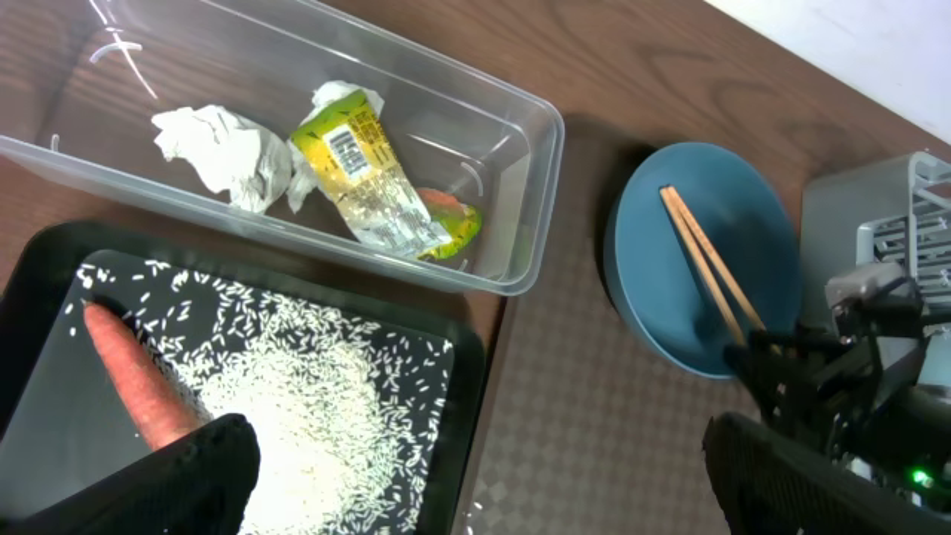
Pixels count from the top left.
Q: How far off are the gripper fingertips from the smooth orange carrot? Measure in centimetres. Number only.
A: 27.4
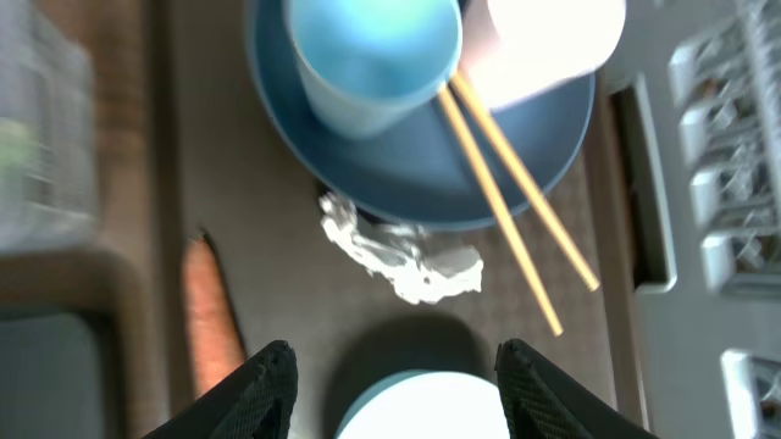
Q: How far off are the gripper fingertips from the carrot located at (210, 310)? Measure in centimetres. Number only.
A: 14.1
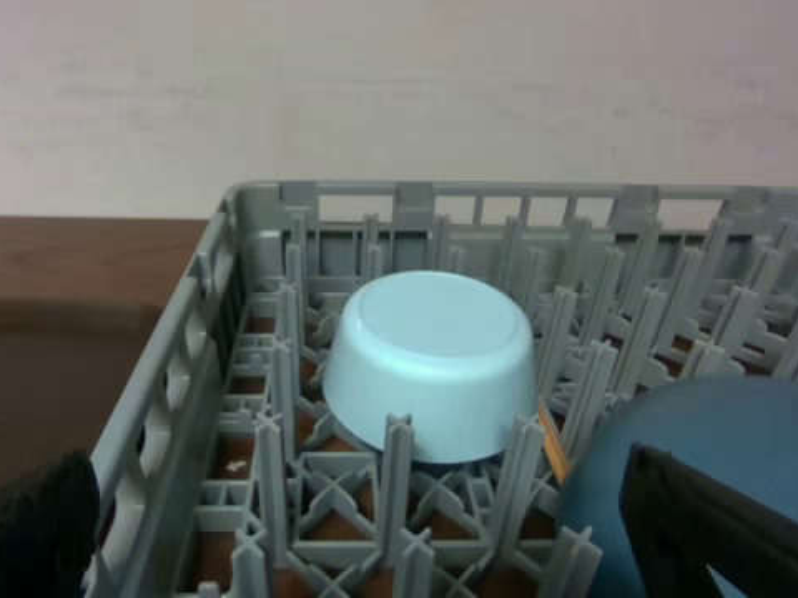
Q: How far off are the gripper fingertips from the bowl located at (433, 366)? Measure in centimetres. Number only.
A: 15.3
